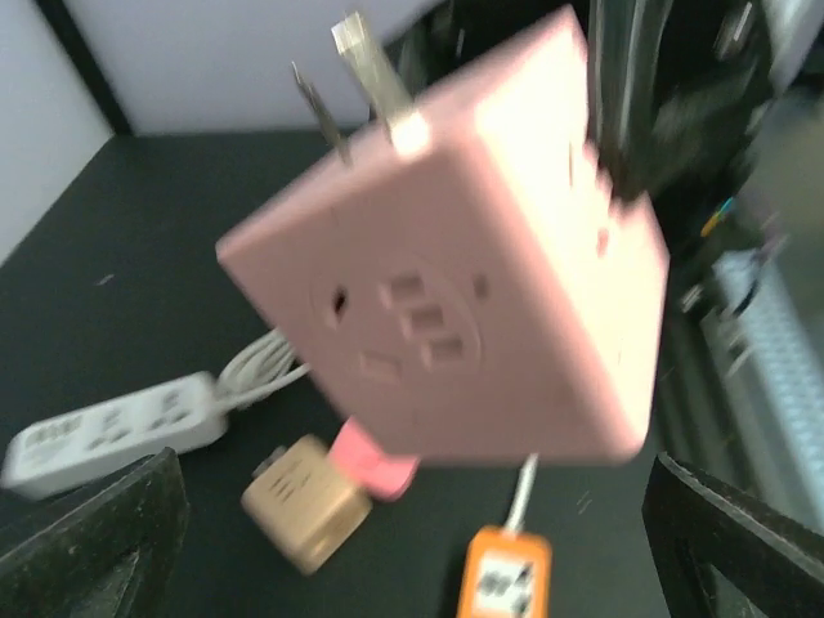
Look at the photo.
### If you trim the photo inward from its left edge, which gets cut off first, the plug near (451, 285) or the white strip near (110, 435)?
The white strip

### Turned upside down, would this picture show the orange strip near (507, 582) on the gripper's right?
No

### Asked to hand over the left-hand one of the two as seen in the picture, which would you give, the white strip near (110, 435) or the plug near (451, 285)?
The white strip

### Pick the item nearer the photo's right edge: the orange strip near (507, 582) or the tan cube near (303, 505)?
The orange strip

### Which way, right or left, should a helper shove the tan cube near (303, 505), as seen by the camera, so the gap between it and the gripper shrinks?
Right

